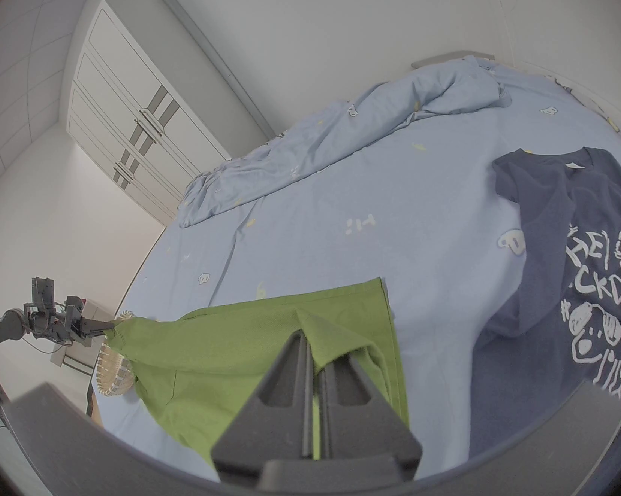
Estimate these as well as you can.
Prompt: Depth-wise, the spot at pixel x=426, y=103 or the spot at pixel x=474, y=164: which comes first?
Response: spot at pixel x=474, y=164

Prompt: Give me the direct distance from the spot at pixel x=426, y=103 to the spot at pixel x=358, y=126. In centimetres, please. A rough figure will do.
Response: 20

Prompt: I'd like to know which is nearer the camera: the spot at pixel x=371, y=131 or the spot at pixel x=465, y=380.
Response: spot at pixel x=465, y=380

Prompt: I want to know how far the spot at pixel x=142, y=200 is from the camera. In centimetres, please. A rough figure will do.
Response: 165

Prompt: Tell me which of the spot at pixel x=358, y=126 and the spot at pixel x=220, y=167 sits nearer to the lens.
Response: spot at pixel x=358, y=126

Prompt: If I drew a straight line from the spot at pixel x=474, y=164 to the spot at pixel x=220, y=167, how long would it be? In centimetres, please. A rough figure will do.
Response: 112

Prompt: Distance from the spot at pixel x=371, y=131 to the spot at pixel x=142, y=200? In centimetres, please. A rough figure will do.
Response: 234

